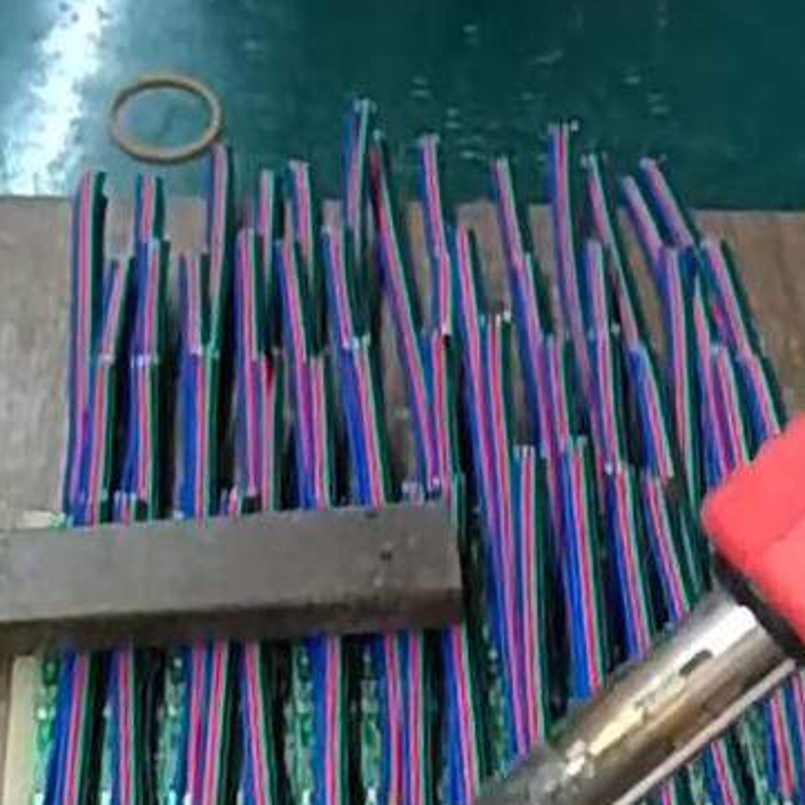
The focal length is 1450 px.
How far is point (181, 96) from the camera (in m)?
0.397
